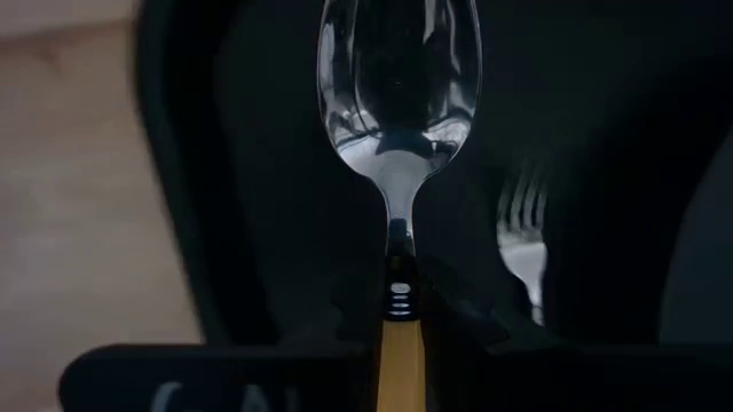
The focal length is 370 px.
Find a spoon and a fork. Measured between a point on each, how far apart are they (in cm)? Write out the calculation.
Spoon: pixel (397, 45), depth ≈ 8.8 cm
Fork: pixel (522, 199), depth ≈ 15.9 cm
Gap across the image ≈ 6.9 cm
Depth gap = 15.9 - 8.8 = 7.1 cm
Distance = sqrt(gap across the image^2 + depth gap^2) = sqrt(6.9^2 + 7.1^2) = 9.9 cm
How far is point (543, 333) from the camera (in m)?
0.064
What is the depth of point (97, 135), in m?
0.133
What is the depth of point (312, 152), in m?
0.146
